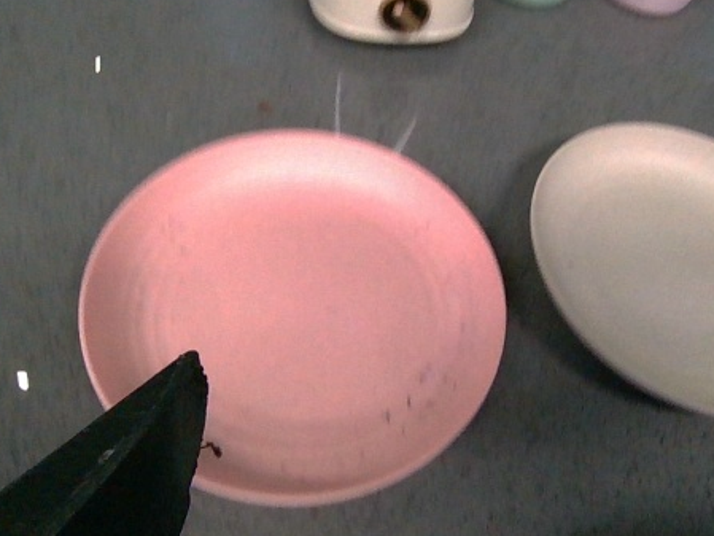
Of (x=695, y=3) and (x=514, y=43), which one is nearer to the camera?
(x=514, y=43)

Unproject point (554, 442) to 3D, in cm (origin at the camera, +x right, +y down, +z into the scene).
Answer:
(10.4, 9.2, 33.1)

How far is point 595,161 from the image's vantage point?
0.433 meters

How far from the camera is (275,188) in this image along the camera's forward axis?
40.9 centimetres

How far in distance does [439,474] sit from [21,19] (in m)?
0.436

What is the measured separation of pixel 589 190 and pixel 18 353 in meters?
0.360

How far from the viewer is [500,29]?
53.7 cm

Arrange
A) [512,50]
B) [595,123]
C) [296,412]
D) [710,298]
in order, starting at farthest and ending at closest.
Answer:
[512,50], [595,123], [710,298], [296,412]

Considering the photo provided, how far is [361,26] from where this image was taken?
483 mm

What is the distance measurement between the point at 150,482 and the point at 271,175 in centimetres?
33.7

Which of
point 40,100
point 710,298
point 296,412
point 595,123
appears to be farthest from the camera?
point 595,123

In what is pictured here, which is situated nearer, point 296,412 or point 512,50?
point 296,412

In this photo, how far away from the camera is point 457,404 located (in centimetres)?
31.8

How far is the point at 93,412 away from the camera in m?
0.324

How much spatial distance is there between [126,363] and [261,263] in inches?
3.68

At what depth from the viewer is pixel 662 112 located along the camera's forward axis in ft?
1.629

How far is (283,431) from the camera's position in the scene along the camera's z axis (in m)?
0.320

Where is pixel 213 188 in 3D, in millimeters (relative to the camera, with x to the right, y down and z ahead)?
(-88, -49, 398)

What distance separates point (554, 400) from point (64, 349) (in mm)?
261

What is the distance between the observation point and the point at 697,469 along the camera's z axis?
0.328 metres

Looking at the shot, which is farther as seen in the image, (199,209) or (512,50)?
(512,50)

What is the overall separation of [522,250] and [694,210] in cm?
13.6

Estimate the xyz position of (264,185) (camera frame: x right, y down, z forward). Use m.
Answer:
(-0.058, -0.053, 0.407)
